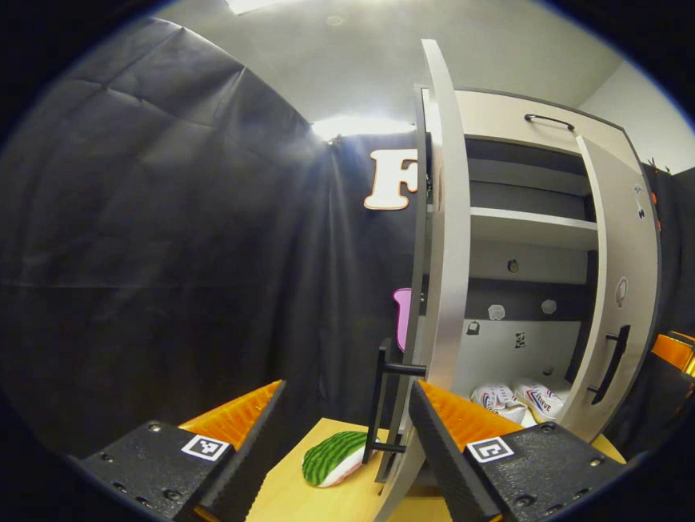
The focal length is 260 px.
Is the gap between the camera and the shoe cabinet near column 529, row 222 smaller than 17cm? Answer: No.
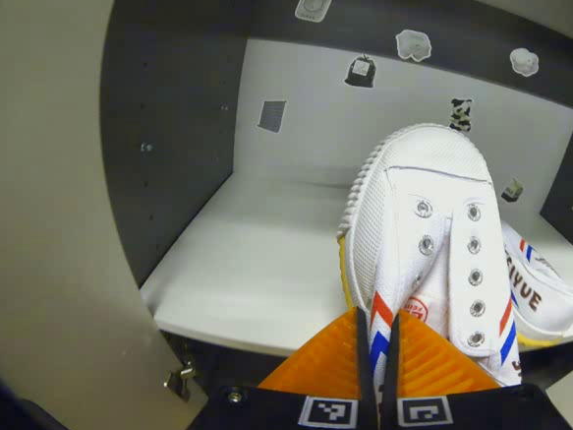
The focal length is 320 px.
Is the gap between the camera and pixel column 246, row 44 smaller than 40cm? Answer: Yes.
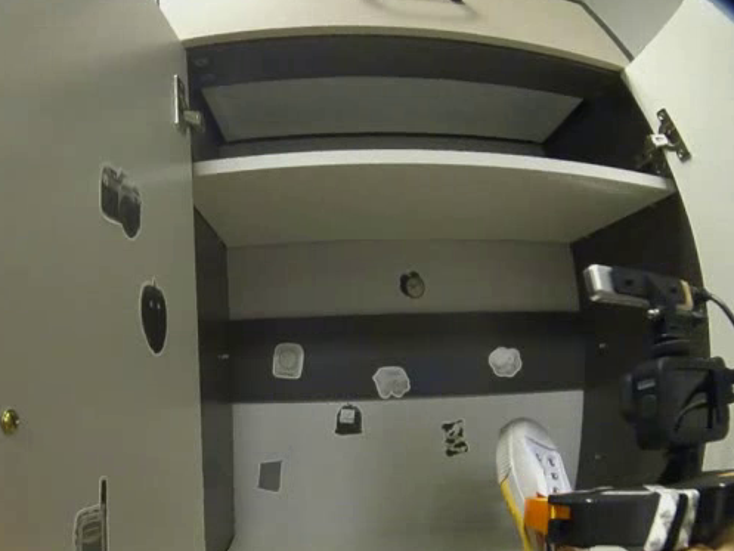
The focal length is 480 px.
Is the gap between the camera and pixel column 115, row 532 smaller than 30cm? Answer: Yes.
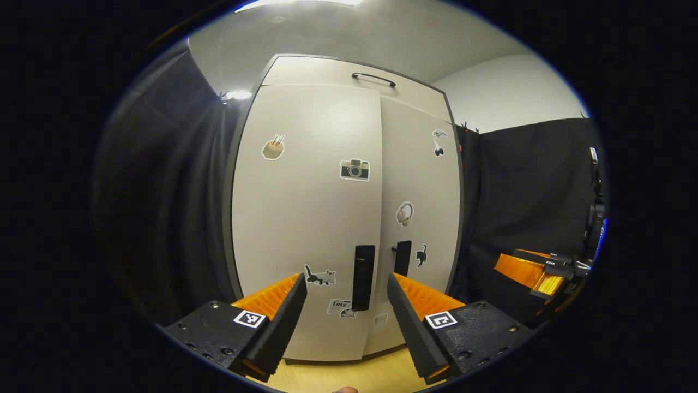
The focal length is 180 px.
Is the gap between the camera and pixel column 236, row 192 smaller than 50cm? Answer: Yes.
